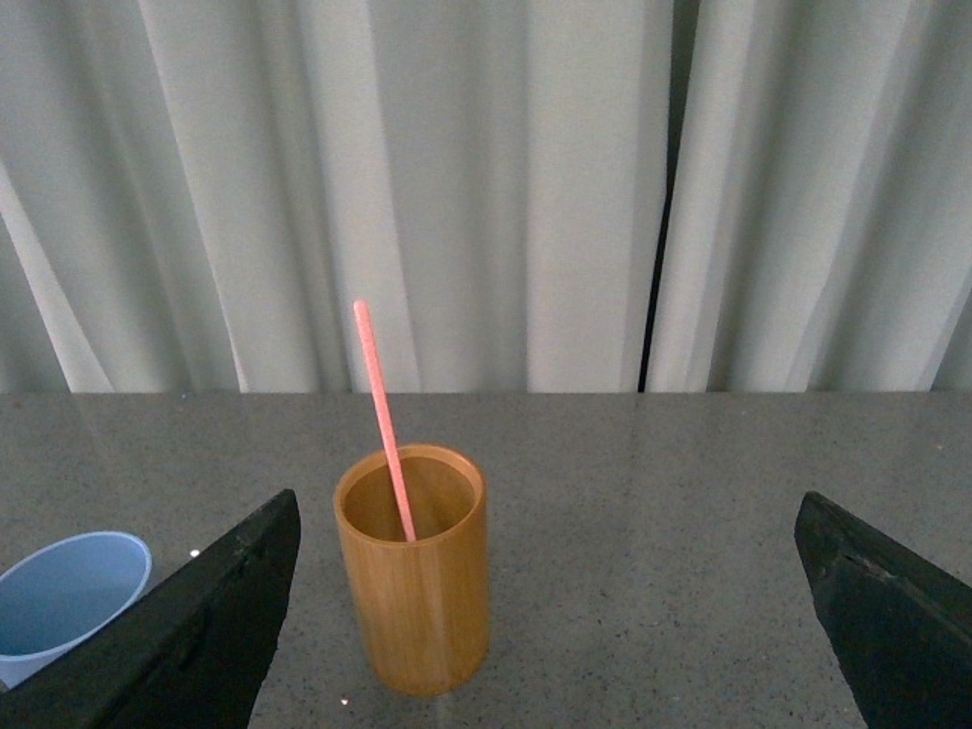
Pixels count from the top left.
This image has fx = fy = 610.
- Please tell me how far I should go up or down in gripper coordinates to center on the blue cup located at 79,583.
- 19.9 centimetres down
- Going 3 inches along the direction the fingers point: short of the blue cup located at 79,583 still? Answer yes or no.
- yes
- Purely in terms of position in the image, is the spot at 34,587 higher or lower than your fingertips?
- lower
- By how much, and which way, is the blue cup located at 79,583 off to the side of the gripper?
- 23.5 centimetres to the left
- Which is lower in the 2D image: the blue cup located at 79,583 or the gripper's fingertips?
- the blue cup located at 79,583
